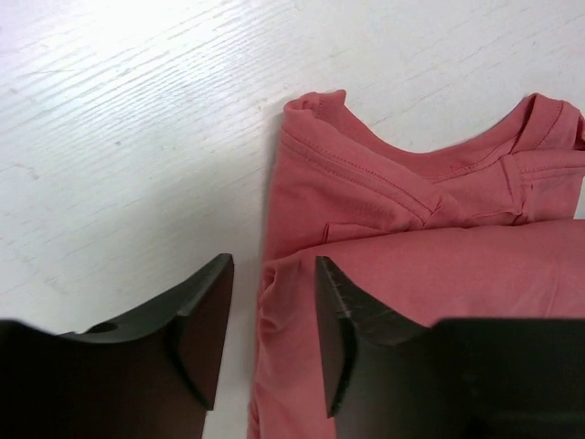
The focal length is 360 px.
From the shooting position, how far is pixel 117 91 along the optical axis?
178 mm

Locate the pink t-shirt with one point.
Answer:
(439,265)

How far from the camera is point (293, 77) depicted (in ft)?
0.656

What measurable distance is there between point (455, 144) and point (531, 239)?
0.075m

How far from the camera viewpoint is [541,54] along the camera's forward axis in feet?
0.788

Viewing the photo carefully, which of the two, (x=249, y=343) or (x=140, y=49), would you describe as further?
(x=249, y=343)

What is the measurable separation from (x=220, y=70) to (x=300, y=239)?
0.101 m

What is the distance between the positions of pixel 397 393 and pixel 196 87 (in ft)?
0.591

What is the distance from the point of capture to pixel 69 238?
0.617 feet

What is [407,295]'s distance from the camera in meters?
0.191

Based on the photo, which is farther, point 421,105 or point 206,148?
point 421,105

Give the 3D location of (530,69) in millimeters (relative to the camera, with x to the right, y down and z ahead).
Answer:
(166, -104, 241)

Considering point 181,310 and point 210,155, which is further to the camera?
point 210,155

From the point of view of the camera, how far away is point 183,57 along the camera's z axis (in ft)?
0.599

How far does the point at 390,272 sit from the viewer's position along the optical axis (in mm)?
190

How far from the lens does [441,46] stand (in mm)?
219

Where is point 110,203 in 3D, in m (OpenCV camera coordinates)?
(-0.093, -0.010, 0.189)

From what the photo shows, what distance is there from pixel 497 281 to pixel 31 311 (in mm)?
259
